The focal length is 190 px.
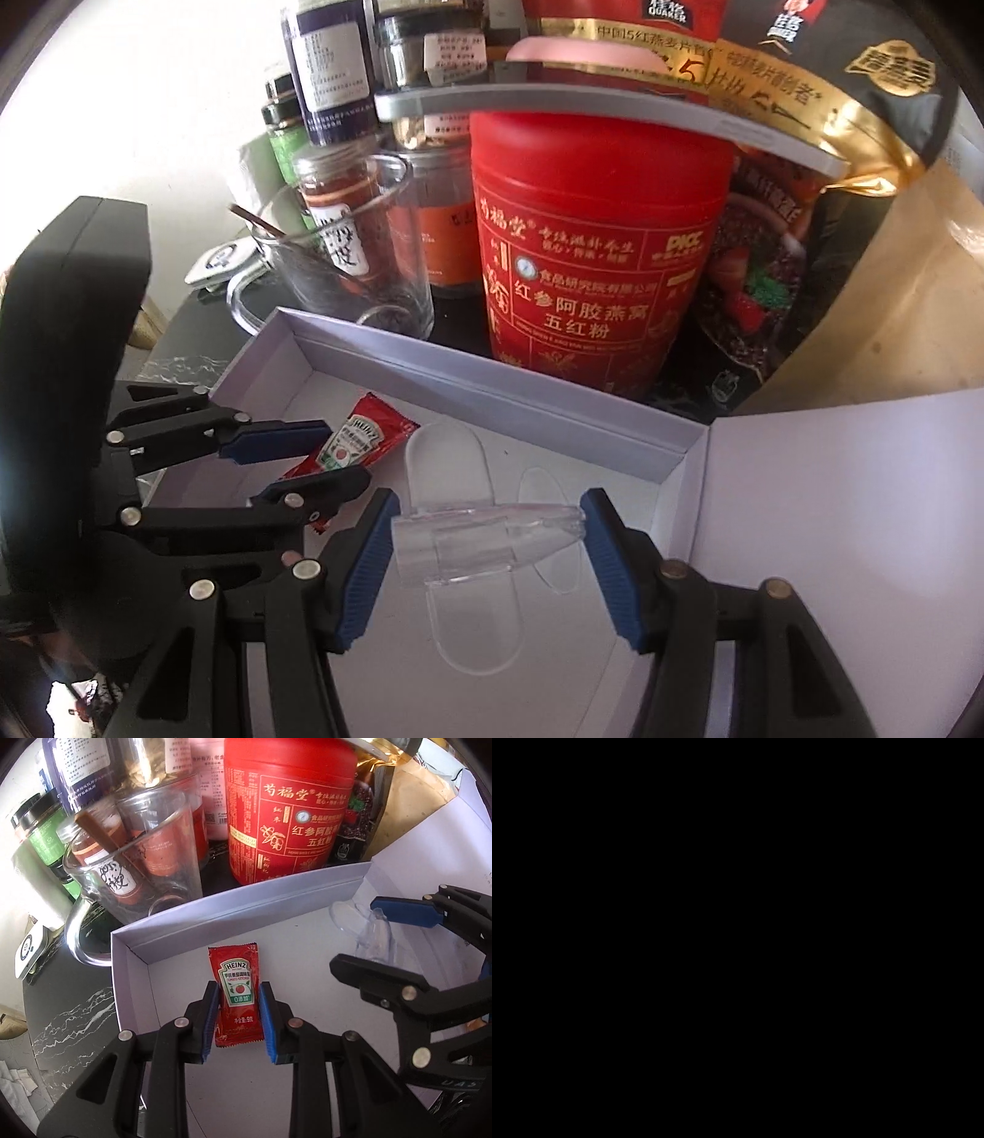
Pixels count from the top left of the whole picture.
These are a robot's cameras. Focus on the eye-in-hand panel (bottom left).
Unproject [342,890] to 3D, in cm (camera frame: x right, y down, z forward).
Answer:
(10.3, -4.7, 16.9)

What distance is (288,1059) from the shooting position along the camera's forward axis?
6.3 centimetres

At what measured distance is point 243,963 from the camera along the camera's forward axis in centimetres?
12.3

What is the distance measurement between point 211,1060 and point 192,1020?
0.282 feet

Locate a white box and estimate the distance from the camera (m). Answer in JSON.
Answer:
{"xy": [246, 913], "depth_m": 0.148}

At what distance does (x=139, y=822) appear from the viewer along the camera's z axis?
0.423 feet

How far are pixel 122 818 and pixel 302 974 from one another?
21.8cm

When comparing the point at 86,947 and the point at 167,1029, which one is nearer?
the point at 167,1029

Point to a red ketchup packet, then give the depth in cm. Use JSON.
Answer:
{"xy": [238, 993], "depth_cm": 11.5}

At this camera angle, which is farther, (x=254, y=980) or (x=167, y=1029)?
(x=254, y=980)

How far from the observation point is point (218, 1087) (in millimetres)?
122

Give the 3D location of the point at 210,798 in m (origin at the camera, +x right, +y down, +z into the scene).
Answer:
(-0.032, -0.147, 0.160)

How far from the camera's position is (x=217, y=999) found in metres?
0.102

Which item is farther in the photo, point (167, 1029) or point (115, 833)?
point (115, 833)

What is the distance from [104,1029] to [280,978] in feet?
0.573

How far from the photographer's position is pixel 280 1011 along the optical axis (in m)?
0.086

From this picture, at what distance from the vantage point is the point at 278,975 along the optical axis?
167mm

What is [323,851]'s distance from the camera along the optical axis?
0.141 metres

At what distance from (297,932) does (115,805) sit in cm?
20.9
